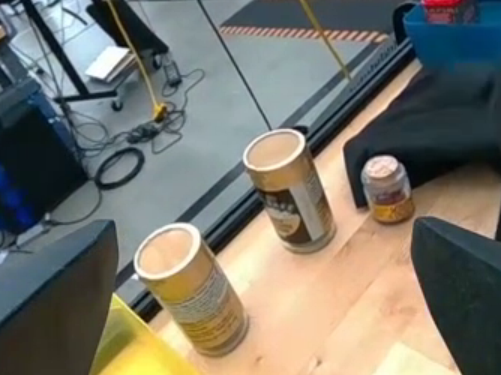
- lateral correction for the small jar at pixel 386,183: Right
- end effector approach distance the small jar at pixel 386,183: 31 cm
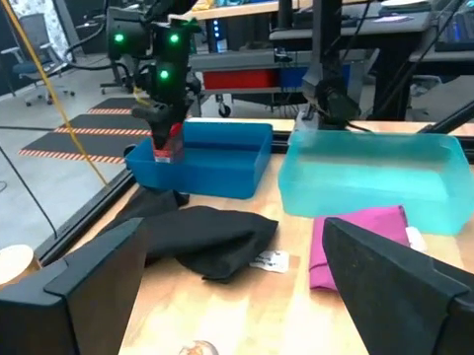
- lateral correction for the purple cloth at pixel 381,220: Right
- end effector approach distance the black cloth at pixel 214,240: 27 cm
